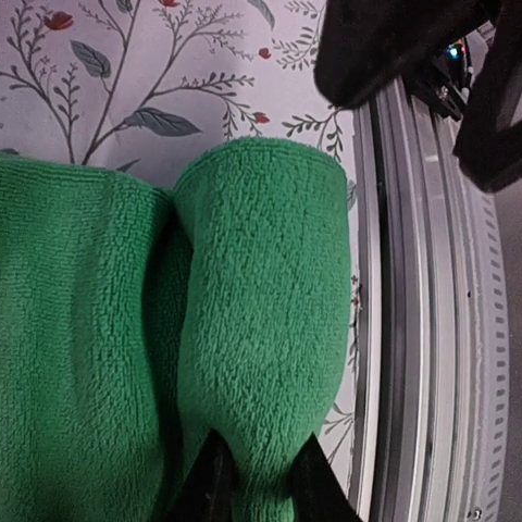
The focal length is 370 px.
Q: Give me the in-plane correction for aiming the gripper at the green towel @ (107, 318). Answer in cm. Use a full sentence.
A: The in-plane displacement between the gripper axis and the green towel amounts to 3.8 centimetres to the left and 3.6 centimetres up.
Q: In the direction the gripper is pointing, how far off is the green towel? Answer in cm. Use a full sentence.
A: Along where the gripper points, the separation between its tips and the green towel is 0.8 centimetres.
